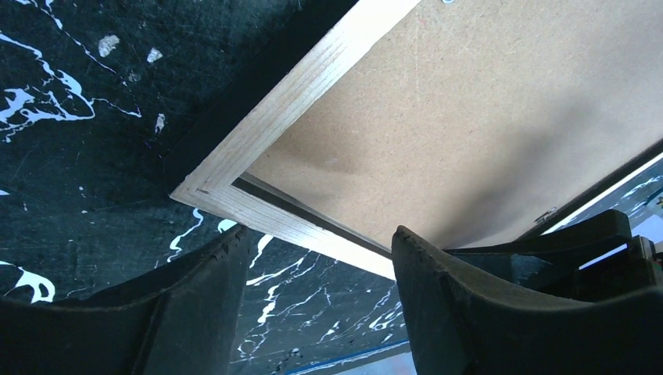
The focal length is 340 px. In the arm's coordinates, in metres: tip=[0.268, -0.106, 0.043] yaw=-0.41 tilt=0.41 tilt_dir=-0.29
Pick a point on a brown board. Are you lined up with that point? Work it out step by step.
Brown board: at (496, 105)
Where the gripper would land: (308, 207)
Offset right in the image ≈ 0.102 m
Offset up in the image ≈ 0.028 m
Image right, in the arm's axes = (cos(yaw), sin(yaw)) = (cos(-0.41), sin(-0.41)) = (0.917, -0.399)
Image up, in the arm's axes = (-sin(yaw), cos(yaw)) = (0.399, 0.917)
Move = offset right · image right + offset up · image up = 0.102 · (0.917, -0.399) + 0.028 · (0.399, 0.917) = (0.105, -0.015) m
New position = tip + move = (0.268, -0.106) + (0.105, -0.015) = (0.373, -0.121) m
Length of the move = √(0.105² + (-0.015)²) = 0.106 m
Lined up (within 0.02 m)? 0.106 ≥ 0.02, so no
